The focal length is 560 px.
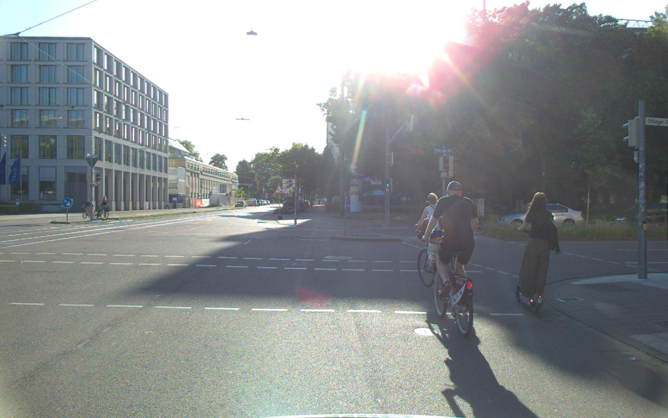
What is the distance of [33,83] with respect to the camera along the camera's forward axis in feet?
254

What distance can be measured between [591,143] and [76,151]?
219 ft

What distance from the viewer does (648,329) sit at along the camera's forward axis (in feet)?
23.3

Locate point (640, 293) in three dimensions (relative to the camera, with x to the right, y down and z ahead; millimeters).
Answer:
(5069, 1403, 9463)

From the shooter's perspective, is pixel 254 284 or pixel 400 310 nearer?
pixel 400 310

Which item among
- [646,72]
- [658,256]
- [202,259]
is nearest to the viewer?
[202,259]

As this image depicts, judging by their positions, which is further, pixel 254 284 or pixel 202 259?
pixel 202 259

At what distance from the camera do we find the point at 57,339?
6144 mm

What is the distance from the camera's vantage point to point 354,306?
8.60 meters

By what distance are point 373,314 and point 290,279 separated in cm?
354

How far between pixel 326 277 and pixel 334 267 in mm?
1875

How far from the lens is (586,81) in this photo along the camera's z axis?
1577 inches

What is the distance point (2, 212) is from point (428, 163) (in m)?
49.8

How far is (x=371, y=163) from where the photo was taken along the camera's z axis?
4262 cm

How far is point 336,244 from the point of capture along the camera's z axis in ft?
64.3

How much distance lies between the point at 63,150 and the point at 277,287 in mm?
77499

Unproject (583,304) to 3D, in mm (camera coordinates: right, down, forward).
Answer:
(3806, 1465, 8769)

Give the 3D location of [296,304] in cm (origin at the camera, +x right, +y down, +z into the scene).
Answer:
(-64, 143, 847)

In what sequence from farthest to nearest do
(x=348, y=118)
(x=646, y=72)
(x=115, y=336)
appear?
(x=348, y=118), (x=646, y=72), (x=115, y=336)

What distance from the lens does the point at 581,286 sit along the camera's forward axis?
10.5 meters

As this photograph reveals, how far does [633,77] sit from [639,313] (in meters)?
37.3

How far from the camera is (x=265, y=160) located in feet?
248

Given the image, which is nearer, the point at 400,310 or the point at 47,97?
the point at 400,310
